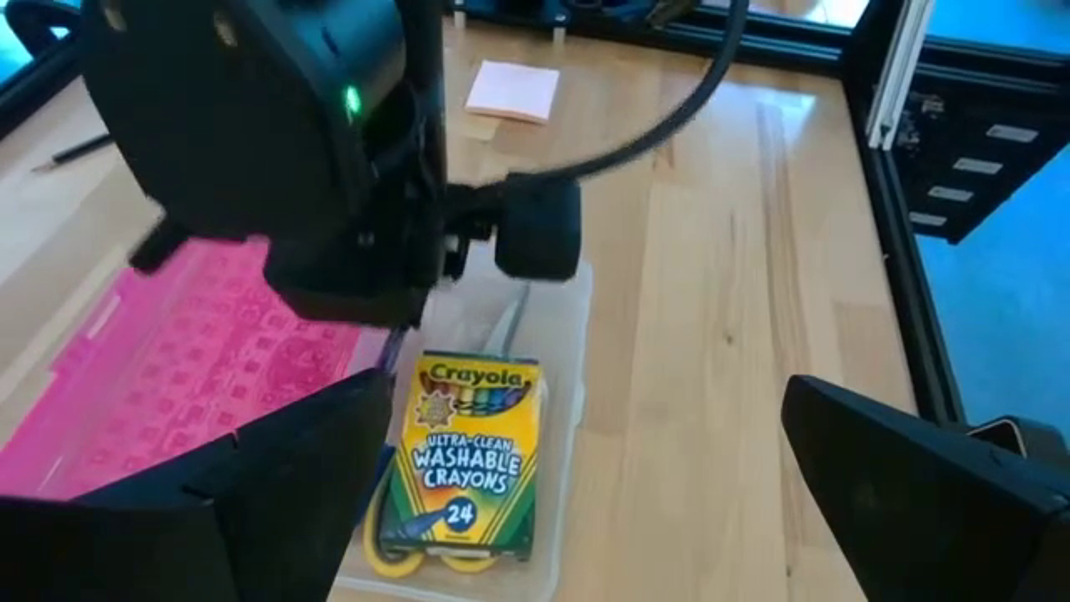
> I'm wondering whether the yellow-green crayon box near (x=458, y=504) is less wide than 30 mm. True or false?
false
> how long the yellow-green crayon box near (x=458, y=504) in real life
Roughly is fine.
104 mm
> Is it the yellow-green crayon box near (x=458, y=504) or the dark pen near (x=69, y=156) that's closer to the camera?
the yellow-green crayon box
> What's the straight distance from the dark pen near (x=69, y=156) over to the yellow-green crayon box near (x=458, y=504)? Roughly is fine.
438 mm
